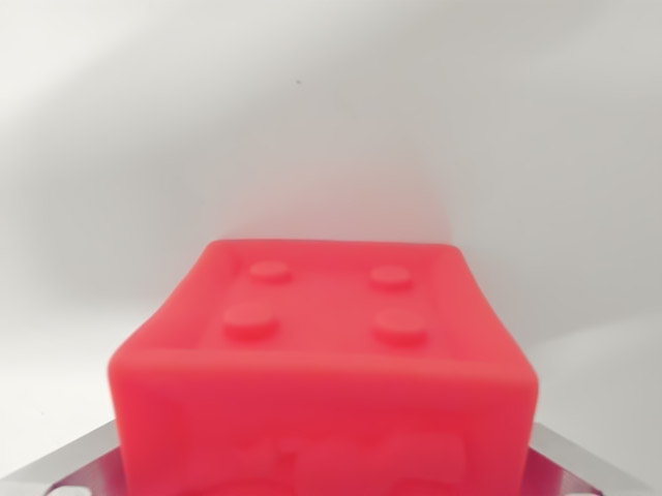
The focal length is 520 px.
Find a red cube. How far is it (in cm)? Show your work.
Position in the image: (302, 367)
Opposite edges: (110, 367), (531, 367)
Apparent span = 531 - 110 = 421 px
True span ≈ 5.5 cm
Depth = focal length · true span / apparent span = 520 · 5.5 / 421 = 6.8 cm
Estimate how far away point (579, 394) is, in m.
0.123
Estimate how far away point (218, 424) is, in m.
0.070
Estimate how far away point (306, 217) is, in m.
0.112
